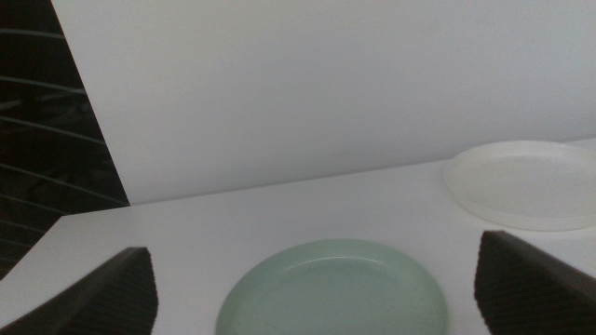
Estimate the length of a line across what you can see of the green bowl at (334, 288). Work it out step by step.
Real size ≈ 18.2 cm
Edge pixels: (235, 287), (439, 287)
Apparent size = 439 - 235 = 204 px
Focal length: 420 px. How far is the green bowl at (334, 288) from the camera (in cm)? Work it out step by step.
Depth = focal length · real size / apparent size = 420 · 18.2 / 204 = 37.5 cm
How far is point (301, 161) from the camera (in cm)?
63.6
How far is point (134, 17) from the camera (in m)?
0.533
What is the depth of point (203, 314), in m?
0.386
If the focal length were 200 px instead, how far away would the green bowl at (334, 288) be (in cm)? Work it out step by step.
Depth = focal length · real size / apparent size = 200 · 18.2 / 204 = 17.8 cm
